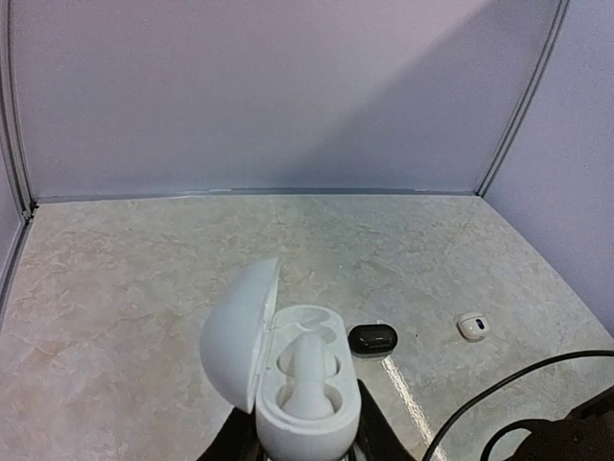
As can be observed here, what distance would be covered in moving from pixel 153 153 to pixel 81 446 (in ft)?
1.486

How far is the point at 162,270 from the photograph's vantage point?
413 millimetres

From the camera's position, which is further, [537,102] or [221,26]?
[537,102]

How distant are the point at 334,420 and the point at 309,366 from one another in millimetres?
16

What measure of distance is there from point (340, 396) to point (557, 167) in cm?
96.2

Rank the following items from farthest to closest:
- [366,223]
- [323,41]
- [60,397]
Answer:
[366,223], [323,41], [60,397]

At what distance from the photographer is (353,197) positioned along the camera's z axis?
27.10 inches

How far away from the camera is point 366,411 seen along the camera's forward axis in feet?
0.235

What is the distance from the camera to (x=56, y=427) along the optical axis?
21.4cm

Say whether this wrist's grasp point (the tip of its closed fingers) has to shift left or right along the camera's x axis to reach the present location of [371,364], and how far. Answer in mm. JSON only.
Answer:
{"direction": "right", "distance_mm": 84}

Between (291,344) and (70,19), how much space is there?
0.522 metres

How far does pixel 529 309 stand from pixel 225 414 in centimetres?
57.8

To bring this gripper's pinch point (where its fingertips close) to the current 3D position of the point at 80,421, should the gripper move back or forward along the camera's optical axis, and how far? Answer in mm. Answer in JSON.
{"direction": "forward", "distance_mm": 137}

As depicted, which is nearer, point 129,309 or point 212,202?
point 129,309

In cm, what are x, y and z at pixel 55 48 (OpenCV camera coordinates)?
(-36.7, -26.1, 33.4)

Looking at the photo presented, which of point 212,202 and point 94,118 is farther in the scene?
point 212,202

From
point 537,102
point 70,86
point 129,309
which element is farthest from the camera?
point 537,102

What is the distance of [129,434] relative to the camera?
240mm

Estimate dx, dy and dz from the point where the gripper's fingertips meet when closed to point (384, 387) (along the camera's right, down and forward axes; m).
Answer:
(0.095, 0.141, 0.259)

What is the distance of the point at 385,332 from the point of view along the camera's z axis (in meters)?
0.392

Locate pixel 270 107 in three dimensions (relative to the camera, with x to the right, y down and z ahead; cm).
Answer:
(-6.0, -20.8, 54.4)

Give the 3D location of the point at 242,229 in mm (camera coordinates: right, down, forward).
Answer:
(-100, 5, 522)

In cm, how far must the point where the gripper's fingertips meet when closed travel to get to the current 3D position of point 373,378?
30.9

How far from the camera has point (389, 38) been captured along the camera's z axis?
53.1cm

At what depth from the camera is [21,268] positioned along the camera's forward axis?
1.102 feet

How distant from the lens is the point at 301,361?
7.5cm

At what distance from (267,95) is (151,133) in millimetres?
208
